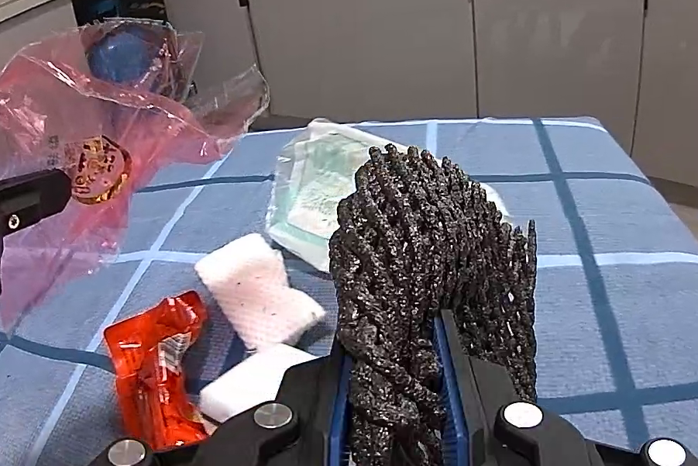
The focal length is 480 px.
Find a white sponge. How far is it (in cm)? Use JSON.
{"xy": [244, 274], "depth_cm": 28.2}
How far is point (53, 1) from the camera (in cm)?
121.7
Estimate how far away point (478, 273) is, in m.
0.13
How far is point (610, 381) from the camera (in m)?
0.21
